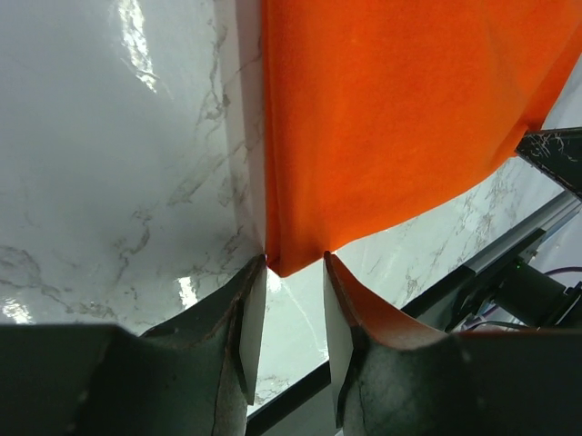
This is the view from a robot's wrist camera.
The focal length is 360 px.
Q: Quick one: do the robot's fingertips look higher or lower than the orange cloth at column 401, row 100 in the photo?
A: Lower
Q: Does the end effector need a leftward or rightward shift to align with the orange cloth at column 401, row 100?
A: Right
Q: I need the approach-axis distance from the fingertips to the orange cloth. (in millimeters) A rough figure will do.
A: ~50 mm
